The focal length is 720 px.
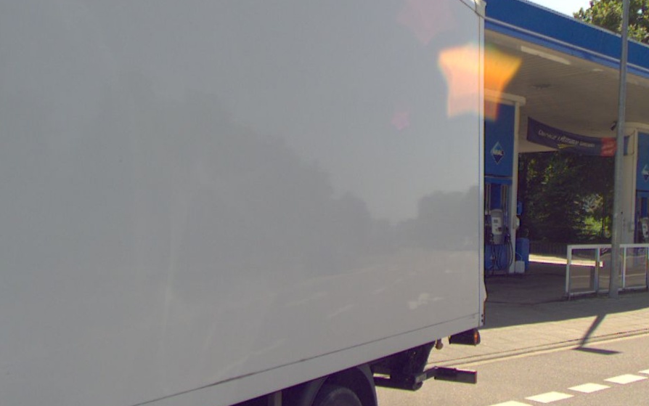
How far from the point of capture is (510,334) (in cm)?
1024

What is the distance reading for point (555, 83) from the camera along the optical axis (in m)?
17.3

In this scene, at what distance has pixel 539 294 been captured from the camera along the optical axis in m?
15.0

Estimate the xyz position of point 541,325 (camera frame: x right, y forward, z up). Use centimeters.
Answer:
(346, 1114, -186)

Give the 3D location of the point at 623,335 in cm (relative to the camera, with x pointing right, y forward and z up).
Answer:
(462, 1076, -196)

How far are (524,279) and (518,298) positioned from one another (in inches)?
163

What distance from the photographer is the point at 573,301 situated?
13.9 m

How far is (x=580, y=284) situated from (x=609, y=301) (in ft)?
10.5

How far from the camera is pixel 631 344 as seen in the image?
9792 millimetres

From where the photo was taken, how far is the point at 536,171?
50.2m

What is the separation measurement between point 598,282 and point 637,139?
22.9ft

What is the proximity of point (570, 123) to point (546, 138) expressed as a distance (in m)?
4.83

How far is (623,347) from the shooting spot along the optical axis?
9.54 meters

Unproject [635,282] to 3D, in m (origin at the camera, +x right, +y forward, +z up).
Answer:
(8.06, 18.08, -1.98)

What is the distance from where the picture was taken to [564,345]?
9875 mm

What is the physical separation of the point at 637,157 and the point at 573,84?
6693mm

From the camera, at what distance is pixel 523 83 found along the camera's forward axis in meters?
17.6

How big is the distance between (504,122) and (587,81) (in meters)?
2.41
